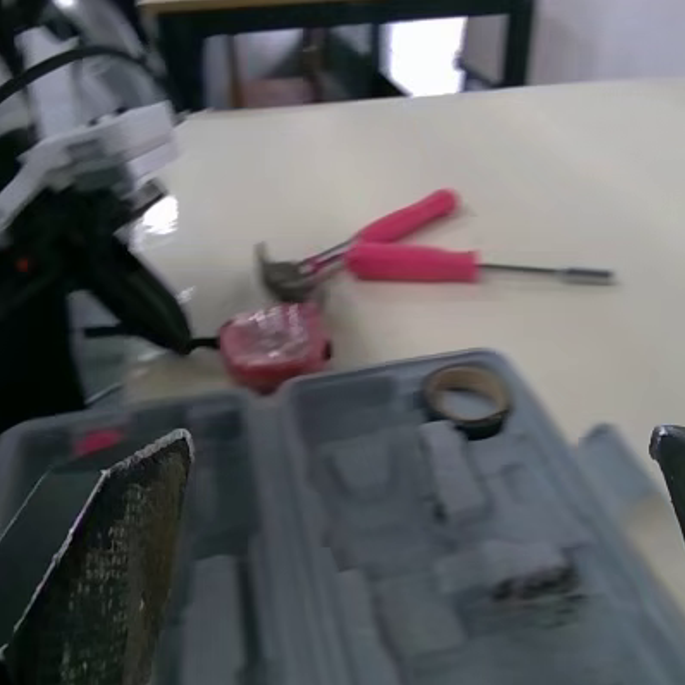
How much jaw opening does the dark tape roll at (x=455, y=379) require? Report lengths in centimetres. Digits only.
4.4

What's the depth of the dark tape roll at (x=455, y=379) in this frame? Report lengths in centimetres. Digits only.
34.6

